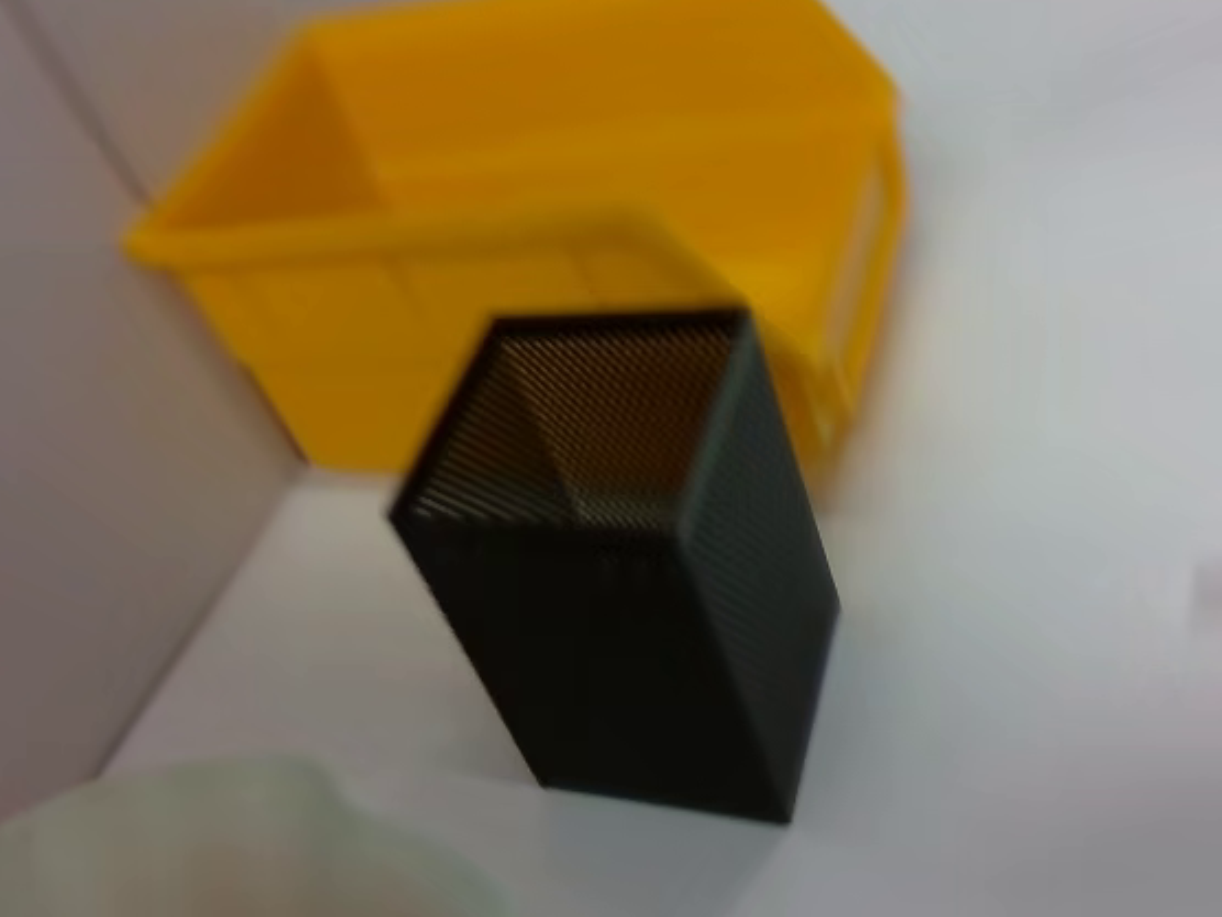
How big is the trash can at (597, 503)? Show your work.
Physical span ≈ 13.2 cm
Endpoints: (539, 316), (691, 806)
Span in the image = sqrt((691 - 539)^2 + (806 - 316)^2) = 513 px
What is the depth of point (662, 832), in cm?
34.9
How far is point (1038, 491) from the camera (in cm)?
38.9
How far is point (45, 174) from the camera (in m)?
0.41
